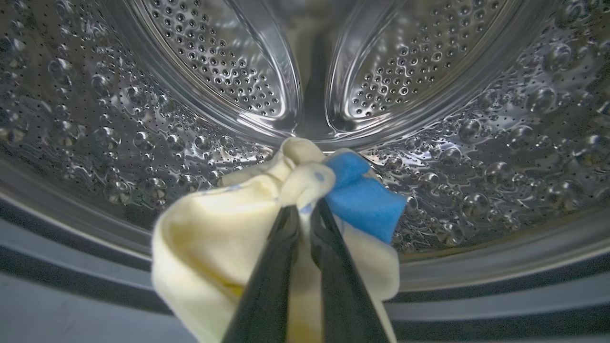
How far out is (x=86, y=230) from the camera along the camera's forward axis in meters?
0.156

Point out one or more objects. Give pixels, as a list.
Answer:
- perforated steel drum [190,71]
- clothes [215,247]
- grey gasket [476,291]

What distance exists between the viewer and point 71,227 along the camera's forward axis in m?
0.150
